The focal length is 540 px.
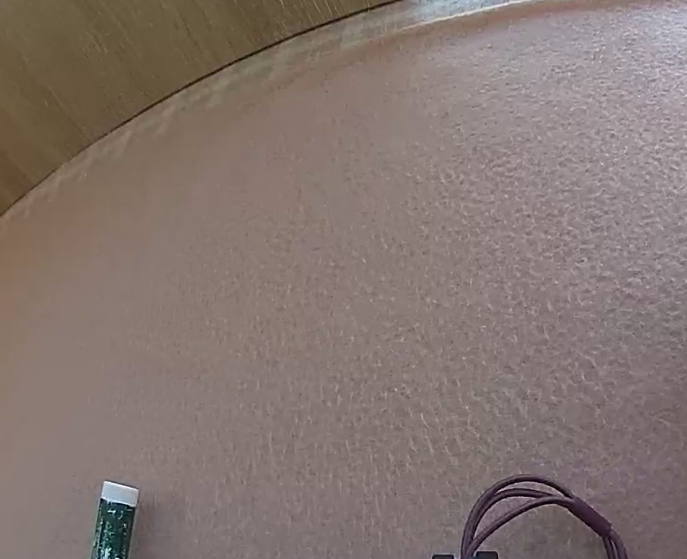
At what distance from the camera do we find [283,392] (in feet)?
0.629

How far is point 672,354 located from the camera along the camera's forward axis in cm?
13.3

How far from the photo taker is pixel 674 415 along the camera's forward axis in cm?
12.4

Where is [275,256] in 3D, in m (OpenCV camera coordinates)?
(-0.029, -0.010, 0.229)

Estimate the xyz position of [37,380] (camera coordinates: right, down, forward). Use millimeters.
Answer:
(-194, 47, 296)

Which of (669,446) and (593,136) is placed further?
(593,136)

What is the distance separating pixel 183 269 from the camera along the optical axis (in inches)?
10.23

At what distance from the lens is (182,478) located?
0.648ft

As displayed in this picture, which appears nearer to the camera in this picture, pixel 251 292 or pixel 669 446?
pixel 669 446

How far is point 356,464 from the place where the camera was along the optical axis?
16.4 centimetres

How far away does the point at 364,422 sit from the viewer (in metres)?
0.170

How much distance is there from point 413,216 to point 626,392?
102 millimetres

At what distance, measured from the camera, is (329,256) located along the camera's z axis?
0.701 feet

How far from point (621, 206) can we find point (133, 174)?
0.302 m

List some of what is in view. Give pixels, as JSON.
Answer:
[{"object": "hair ties", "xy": [566, 549]}]

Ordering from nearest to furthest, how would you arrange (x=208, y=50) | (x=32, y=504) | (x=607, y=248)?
(x=607, y=248), (x=32, y=504), (x=208, y=50)

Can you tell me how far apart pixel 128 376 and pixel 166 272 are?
54 mm

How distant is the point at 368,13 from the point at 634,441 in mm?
296
